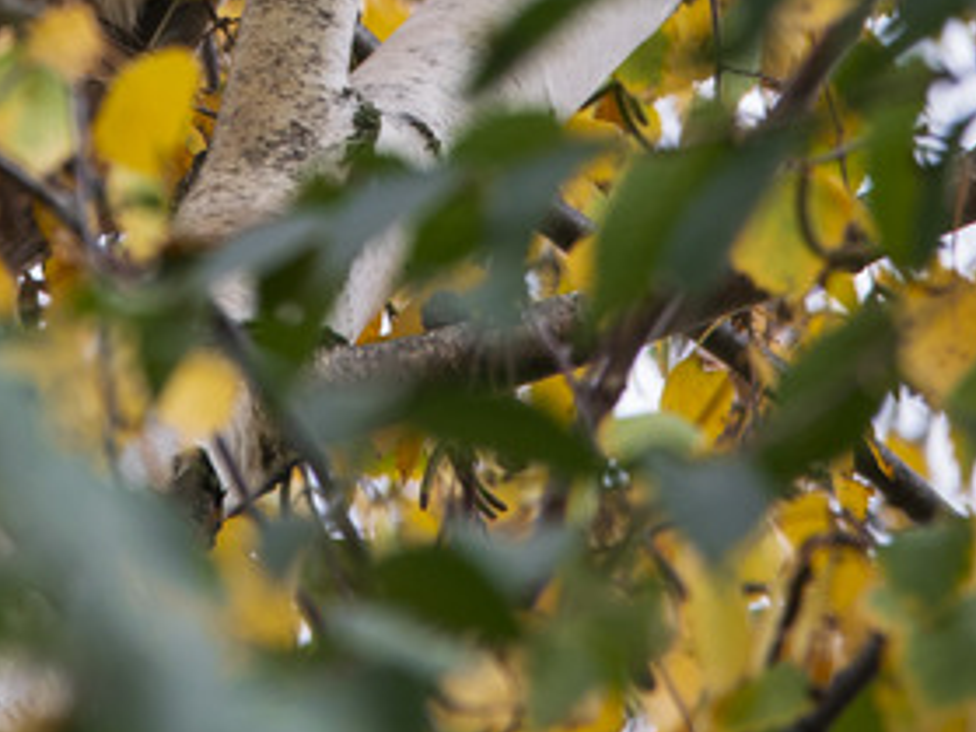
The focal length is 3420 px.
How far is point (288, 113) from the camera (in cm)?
141.8
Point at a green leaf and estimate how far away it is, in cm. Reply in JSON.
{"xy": [827, 394], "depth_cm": 99.4}
